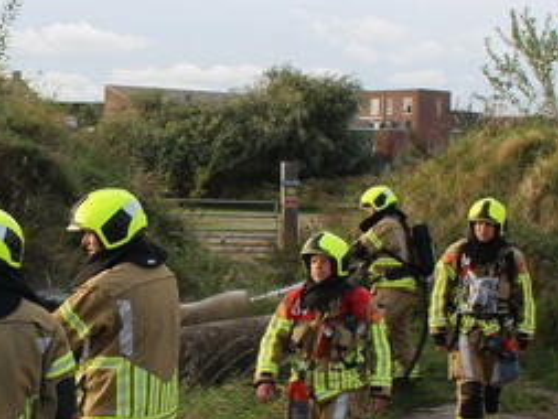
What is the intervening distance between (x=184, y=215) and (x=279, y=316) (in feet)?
23.7

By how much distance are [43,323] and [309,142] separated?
86.5 ft

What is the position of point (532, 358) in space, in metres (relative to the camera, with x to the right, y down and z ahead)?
(2.48, 1.48, 12.65)

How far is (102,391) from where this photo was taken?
5272mm

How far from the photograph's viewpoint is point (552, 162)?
662 inches

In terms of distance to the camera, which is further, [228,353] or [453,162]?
[453,162]

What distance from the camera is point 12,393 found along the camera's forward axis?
454 centimetres

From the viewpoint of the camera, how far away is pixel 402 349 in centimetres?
1057

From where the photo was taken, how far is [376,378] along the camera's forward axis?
6767mm

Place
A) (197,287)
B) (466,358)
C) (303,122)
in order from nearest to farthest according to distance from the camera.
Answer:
(466,358) → (197,287) → (303,122)

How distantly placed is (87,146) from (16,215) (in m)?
1.93

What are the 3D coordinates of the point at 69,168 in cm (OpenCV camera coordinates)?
(-213, -42, 1235)

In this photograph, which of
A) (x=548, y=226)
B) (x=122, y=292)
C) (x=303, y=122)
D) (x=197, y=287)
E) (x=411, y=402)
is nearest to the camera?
(x=122, y=292)

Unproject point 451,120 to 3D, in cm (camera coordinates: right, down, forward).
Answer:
(296, -156, 2220)

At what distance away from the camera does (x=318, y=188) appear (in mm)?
20952

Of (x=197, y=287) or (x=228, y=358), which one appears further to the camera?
(x=197, y=287)

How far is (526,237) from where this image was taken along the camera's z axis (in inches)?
574

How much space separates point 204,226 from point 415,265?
4.69 m

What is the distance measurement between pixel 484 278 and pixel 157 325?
3857 millimetres

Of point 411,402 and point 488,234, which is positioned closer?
point 488,234

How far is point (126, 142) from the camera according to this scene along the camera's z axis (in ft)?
49.9

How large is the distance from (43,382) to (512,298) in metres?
4.80

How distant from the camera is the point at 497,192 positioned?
16962 mm
